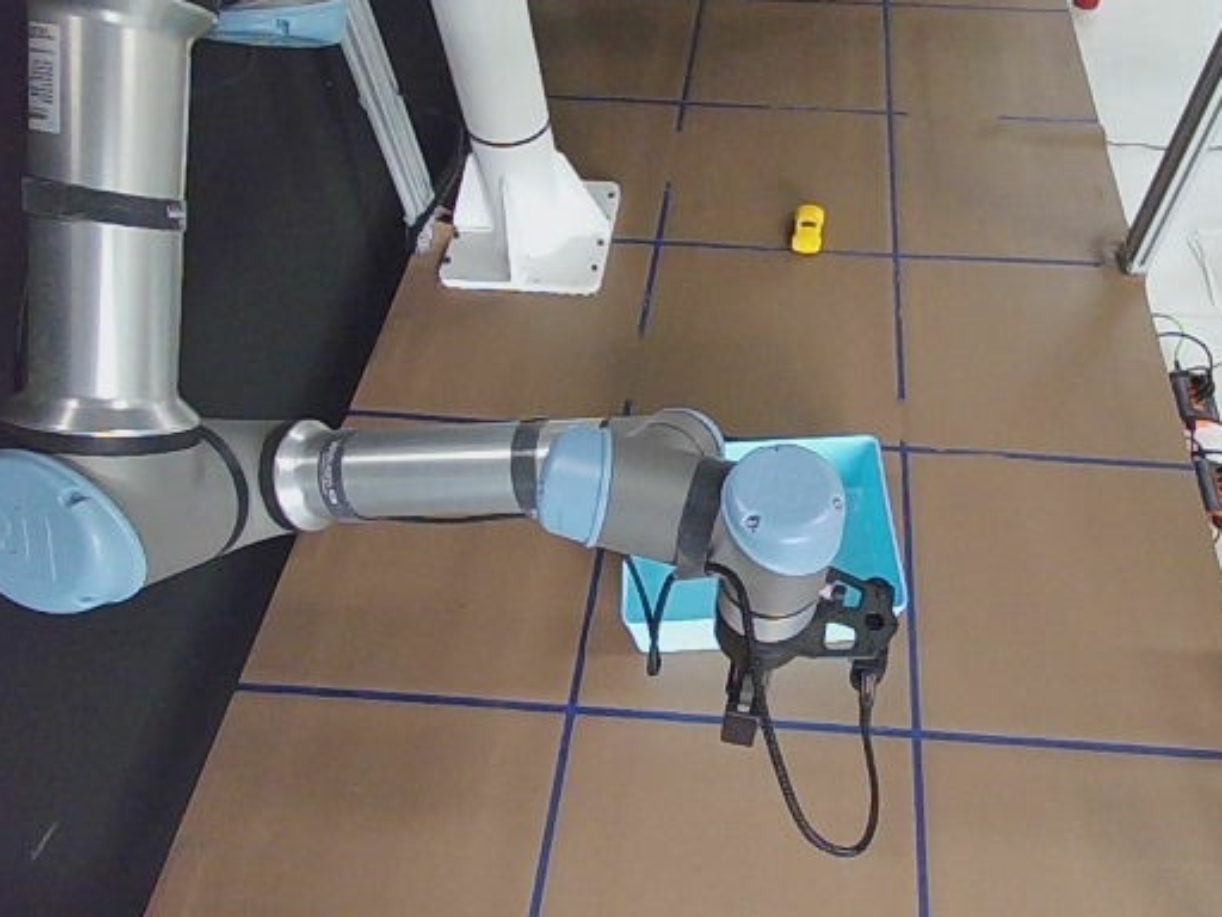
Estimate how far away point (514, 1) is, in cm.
113.2
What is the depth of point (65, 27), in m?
0.528
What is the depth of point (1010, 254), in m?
1.466
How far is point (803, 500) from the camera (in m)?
0.523
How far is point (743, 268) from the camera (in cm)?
144.9
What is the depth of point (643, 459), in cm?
55.5
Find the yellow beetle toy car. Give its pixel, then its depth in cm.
(810, 218), 146.4 cm
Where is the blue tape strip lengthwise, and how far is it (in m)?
(891, 108), 1.708 m
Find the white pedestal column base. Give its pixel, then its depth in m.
(523, 213), 1.371 m
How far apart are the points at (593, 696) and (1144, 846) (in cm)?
62.4
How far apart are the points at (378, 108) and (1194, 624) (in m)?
1.315
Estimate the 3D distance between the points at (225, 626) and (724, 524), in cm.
94.2
